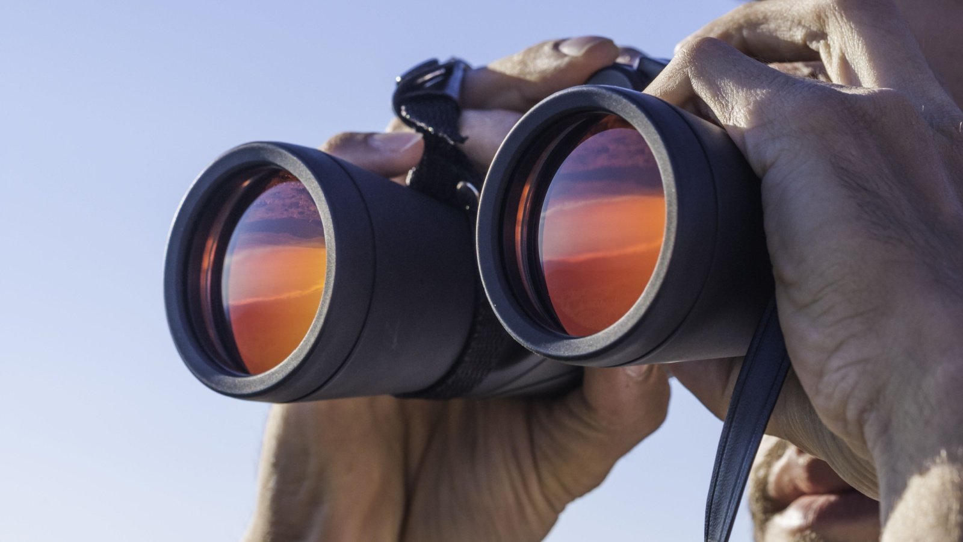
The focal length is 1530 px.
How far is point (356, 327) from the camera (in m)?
0.356
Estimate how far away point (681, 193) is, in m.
0.302
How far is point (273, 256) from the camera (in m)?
0.384
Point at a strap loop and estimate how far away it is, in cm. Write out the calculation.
Pixel: (436, 127)
Edge pixels: (425, 62), (450, 205)
Apparent span = √((450 − 425)² + (205 − 62)²) = 145 px
Real span ≈ 4.2 cm
Distance = focal length × real span / apparent span = 1530 × 4.2 / 145 = 44.3 cm
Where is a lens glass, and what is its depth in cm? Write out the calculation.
Pixel: (597, 223)
Edge pixels: (585, 335), (609, 115)
Apparent span = √((609 − 585)² + (335 − 115)²) = 221 px
Real span ≈ 4.9 cm
Distance = focal length × real span / apparent span = 1530 × 4.9 / 221 = 33.9 cm
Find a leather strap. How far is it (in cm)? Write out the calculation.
Pixel: (746, 423)
Edge pixels: (711, 541), (774, 300)
Apparent span = √((774 − 711)² + (541 − 300)²) = 249 px
Real span ≈ 5.3 cm
Distance = focal length × real span / apparent span = 1530 × 5.3 / 249 = 32.6 cm
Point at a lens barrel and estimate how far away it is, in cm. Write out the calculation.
Pixel: (359, 282)
Edge pixels: (171, 235), (572, 368)
Apparent span = √((572 − 171)² + (368 − 235)²) = 422 px
Real span ≈ 10.4 cm
Distance = focal length × real span / apparent span = 1530 × 10.4 / 422 = 37.7 cm
